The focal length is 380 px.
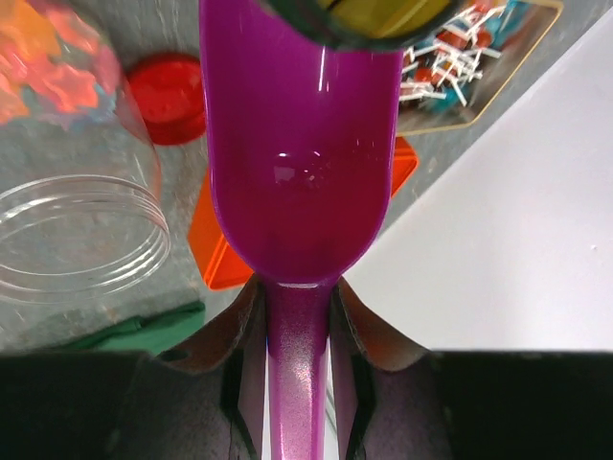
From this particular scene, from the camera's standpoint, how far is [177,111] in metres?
0.253

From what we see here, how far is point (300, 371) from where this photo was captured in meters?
0.132

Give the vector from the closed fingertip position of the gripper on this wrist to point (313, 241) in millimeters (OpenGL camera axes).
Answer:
(5, 17, 30)

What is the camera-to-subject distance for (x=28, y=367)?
3.3 cm

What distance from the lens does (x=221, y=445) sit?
0.064 m

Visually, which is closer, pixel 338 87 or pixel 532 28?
pixel 338 87

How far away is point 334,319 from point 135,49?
19.5 centimetres

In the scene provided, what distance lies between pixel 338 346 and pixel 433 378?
61mm

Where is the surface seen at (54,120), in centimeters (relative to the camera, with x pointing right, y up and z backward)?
(-12.2, 5.4, -18.1)

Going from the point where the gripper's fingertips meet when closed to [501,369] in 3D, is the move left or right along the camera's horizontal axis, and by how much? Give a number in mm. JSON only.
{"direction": "right", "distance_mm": 20}

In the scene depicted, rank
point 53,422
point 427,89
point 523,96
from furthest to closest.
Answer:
point 523,96, point 427,89, point 53,422

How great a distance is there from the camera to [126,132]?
198 mm

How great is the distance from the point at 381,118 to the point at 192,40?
0.162m

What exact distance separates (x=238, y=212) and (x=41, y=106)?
0.430ft

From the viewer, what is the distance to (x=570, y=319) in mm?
471

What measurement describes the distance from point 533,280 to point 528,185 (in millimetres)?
127

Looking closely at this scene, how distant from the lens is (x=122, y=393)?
0.106ft

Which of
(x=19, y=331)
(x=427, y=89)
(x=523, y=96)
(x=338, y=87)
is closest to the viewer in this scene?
(x=338, y=87)

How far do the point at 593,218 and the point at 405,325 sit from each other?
329 millimetres

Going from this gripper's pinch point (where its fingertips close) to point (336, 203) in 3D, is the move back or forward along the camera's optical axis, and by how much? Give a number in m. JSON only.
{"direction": "back", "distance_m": 0.030}

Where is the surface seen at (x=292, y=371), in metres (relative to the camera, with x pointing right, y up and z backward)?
(-0.004, -0.049, -0.132)

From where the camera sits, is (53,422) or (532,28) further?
(532,28)

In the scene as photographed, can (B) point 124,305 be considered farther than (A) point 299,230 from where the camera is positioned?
Yes

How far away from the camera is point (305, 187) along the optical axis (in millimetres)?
118

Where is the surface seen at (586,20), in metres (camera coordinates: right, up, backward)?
(0.304, 0.227, -0.401)

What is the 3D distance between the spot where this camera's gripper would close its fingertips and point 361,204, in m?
0.046

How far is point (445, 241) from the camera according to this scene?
0.587 m
